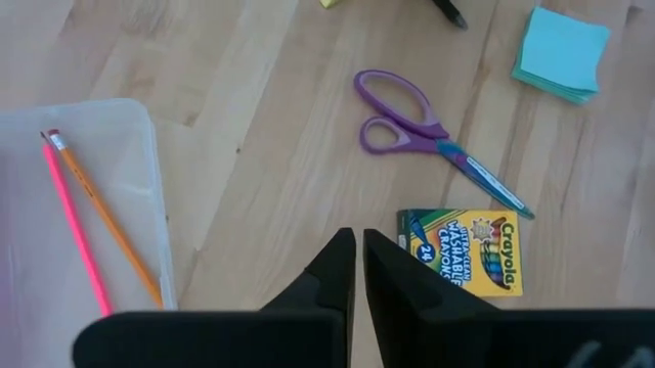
(1) Forward distance along the tool axis, fingertips to the orange pencil at <74, 165>? Measure in cm.
Solution: For the fingertips to be even with the orange pencil at <74, 165>, the arm must advance 16.5 centimetres.
(2) Tell me whether the pink pencil at <48, 151> sits left of the fingers. Answer yes or no.
Solution: yes
(3) Along the approach direction, how far is the scissors at <422, 136> past the fingertips? Measure in cm.
Solution: The axial distance from the jaws to the scissors at <422, 136> is 20.4 centimetres.
(4) The scissors at <422, 136> sideways from the fingers: how far? Measure in cm.
Solution: The left/right gap between the gripper fingers and the scissors at <422, 136> measures 7.3 centimetres right.
(5) Right or left: which way to slide the gripper toward the crayon box at <463, 240>?
Solution: In the photo, the crayon box at <463, 240> is found to the right of the gripper.
